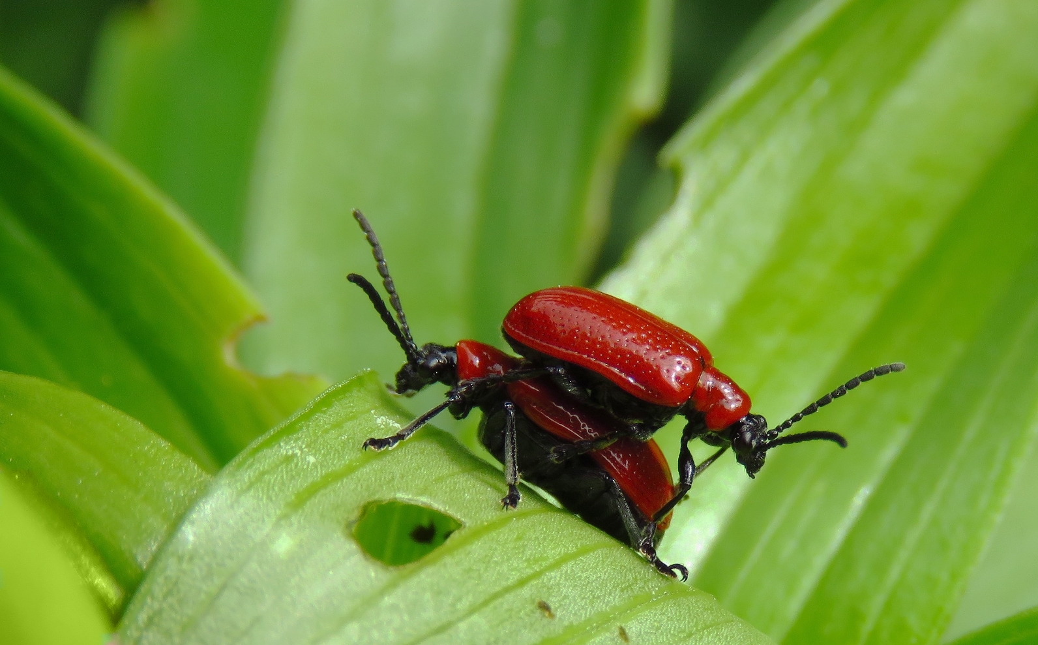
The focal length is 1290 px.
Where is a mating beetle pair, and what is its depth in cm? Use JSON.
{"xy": [589, 402], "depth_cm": 4.1}
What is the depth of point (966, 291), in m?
0.041
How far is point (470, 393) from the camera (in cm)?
4.0
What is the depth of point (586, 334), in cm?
3.9
